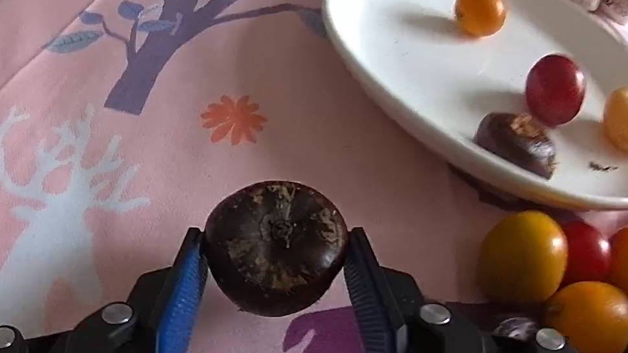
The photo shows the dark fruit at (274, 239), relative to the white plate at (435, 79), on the left.
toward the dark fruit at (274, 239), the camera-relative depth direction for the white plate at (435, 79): closer
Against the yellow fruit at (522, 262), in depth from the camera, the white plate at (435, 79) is farther.
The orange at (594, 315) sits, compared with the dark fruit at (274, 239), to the right in the photo.
